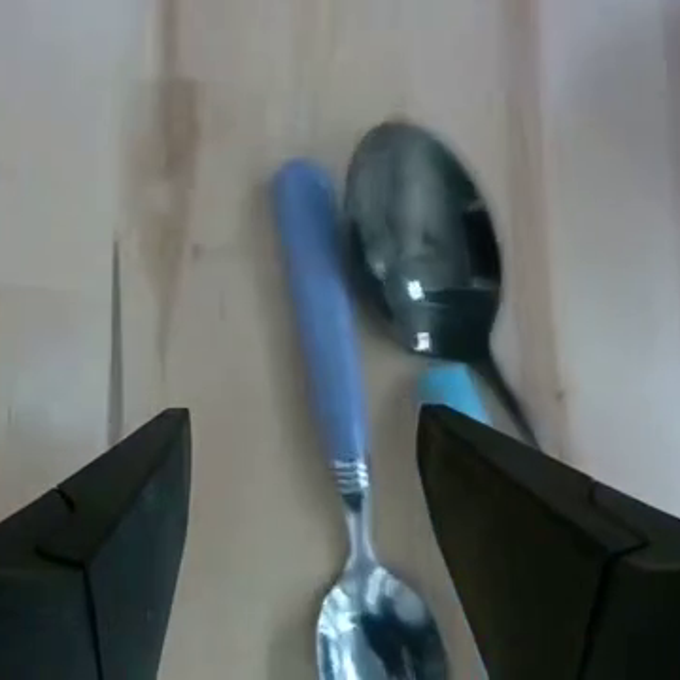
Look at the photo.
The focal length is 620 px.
Starting at the silver spoon at pixel [424, 267] and applying the offset to the blue-handled spoon at pixel [320, 399] twice, on which side of the blue-handled spoon at pixel [320, 399] do you land, left or right?
left
To line the blue-handled spoon at pixel [320, 399] up vertically with the silver spoon at pixel [424, 267] in the picture, must the blue-handled spoon at pixel [320, 399] slide to the left?
no
